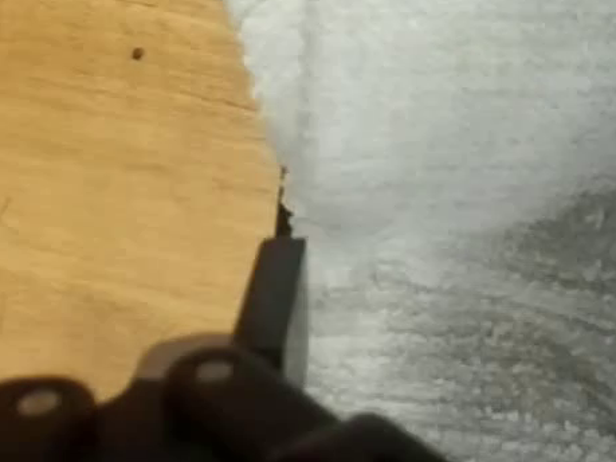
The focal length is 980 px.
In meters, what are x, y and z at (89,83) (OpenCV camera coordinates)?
(-0.079, -0.054, 0.360)

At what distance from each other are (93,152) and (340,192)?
0.206 metres

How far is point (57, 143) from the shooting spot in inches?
14.50

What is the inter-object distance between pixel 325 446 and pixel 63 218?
29.5 centimetres

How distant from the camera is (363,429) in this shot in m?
0.098

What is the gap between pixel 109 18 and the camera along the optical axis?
1.154ft

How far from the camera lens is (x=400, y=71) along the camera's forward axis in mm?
176

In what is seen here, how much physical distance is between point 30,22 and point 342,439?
11.69 inches

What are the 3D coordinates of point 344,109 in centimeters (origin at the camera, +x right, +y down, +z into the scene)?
(0.7, -2.2, 17.7)

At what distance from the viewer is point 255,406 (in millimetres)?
111

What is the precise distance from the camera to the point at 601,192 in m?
0.178

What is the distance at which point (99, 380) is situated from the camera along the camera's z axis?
390 millimetres

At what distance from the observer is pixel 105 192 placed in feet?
1.212

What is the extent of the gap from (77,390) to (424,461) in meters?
0.043
